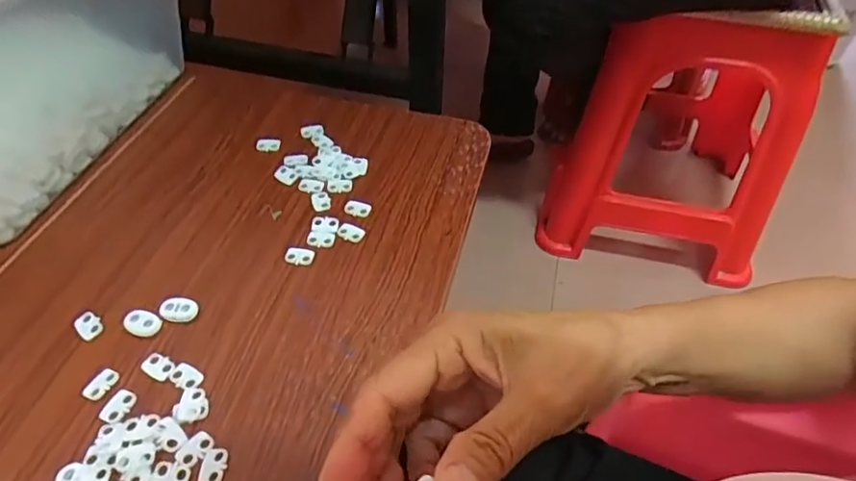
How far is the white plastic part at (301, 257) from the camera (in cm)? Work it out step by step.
Edges: (284, 255), (314, 258)
True span ≈ 2.0 cm
Span in the image = √((314 - 284)² + (258 - 255)²) = 30 px
Focal length ≈ 570 px
Distance = focal length × true span / span in the image = 570 × 2.0 / 30 = 38.0 cm
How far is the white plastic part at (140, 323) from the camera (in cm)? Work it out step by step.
Edges: (122, 323), (162, 323)
True span ≈ 2.4 cm
Span in the image = 162 - 122 = 40 px
Distance = focal length × true span / span in the image = 570 × 2.4 / 40 = 34.2 cm
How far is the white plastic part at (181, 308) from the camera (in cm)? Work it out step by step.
Edges: (158, 308), (199, 311)
True span ≈ 2.5 cm
Span in the image = √((199 - 158)² + (311 - 308)²) = 41 px
Distance = focal length × true span / span in the image = 570 × 2.5 / 41 = 34.8 cm
